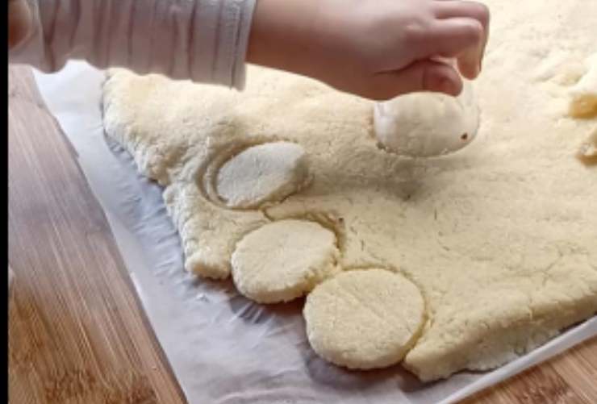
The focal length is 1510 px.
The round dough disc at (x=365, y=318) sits 74.6 cm from the camera.
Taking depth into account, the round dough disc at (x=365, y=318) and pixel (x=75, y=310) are 15.4 cm apart.
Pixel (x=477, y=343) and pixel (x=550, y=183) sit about 11.1 cm from each other.
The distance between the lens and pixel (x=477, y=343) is 74.0 cm.
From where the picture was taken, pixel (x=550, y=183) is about 80.2 cm away.
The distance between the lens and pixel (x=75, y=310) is 78.6 cm.
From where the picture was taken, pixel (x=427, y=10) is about 80.4 cm away.
